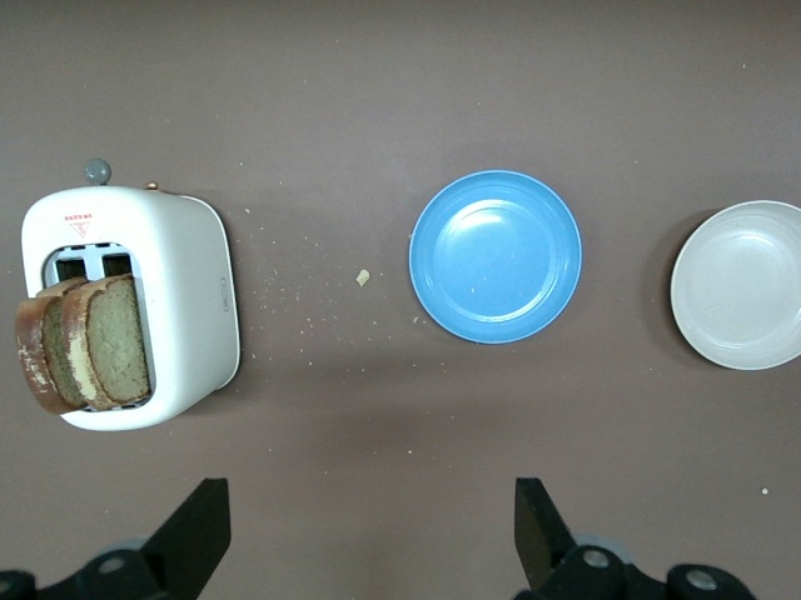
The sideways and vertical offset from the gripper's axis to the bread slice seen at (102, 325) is 23.4 cm left and 2.6 cm up.
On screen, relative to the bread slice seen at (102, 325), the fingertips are lower.
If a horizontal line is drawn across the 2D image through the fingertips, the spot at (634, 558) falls below it.
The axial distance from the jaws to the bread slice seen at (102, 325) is 22.6 cm.
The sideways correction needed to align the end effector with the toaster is 25.7 cm left.
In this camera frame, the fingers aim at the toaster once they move up.
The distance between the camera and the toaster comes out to 41.9 cm.
